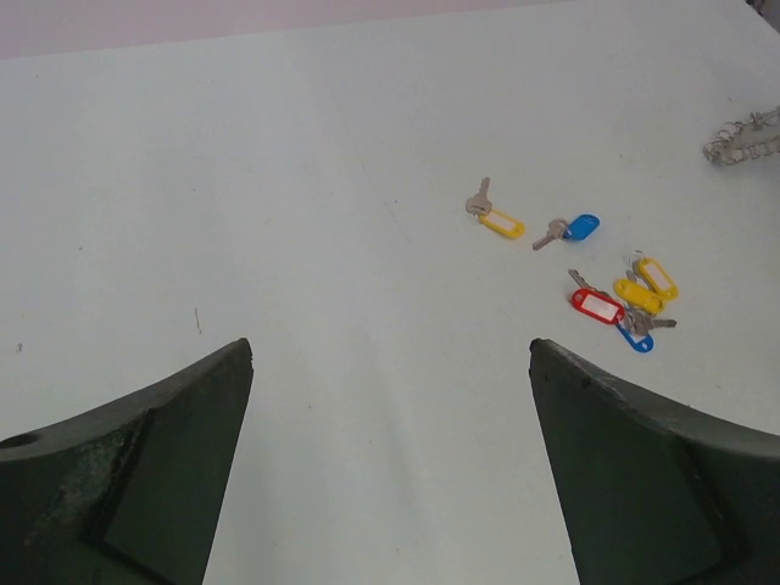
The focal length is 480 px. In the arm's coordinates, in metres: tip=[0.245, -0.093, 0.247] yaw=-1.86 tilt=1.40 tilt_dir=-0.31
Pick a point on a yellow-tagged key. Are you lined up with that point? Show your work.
Yellow-tagged key: at (629, 291)
Spot straight below the gripper: (368, 476)
Offset right in the picture ≈ 0.244 m
Offset up in the picture ≈ 0.164 m
Picture right, in the arm's axes = (cos(yaw), sin(yaw)) = (cos(-1.86), sin(-1.86)) = (-0.285, -0.958)
Picture up, in the arm's axes = (-sin(yaw), cos(yaw)) = (0.958, -0.285)
Move = offset right * picture right + offset up * picture up = 0.244 * (-0.285, -0.958) + 0.164 * (0.958, -0.285) = (0.088, -0.280) m
Goal = tip + move = (0.245, -0.093) + (0.088, -0.280) = (0.333, -0.373) m
Distance to move = sqrt(0.088^2 + (-0.280)^2) = 0.294 m
Lined up (within 0.02 m)? 0.294 >= 0.02, so no
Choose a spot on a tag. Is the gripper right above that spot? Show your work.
Tag: at (500, 222)
Spot straight below the gripper: (368, 476)
Offset right in the picture ≈ 0.126 m
Offset up in the picture ≈ 0.238 m
Picture right, in the arm's axes = (cos(yaw), sin(yaw)) = (cos(-1.86), sin(-1.86)) = (-0.285, -0.958)
Picture up, in the arm's axes = (-sin(yaw), cos(yaw)) = (0.958, -0.285)
Move = offset right * picture right + offset up * picture up = 0.126 * (-0.285, -0.958) + 0.238 * (0.958, -0.285) = (0.192, -0.189) m
Goal = tip + move = (0.245, -0.093) + (0.192, -0.189) = (0.437, -0.282) m
Distance to move = sqrt(0.192^2 + (-0.189)^2) = 0.269 m
Lined up (within 0.02 m)? 0.269 >= 0.02, so no
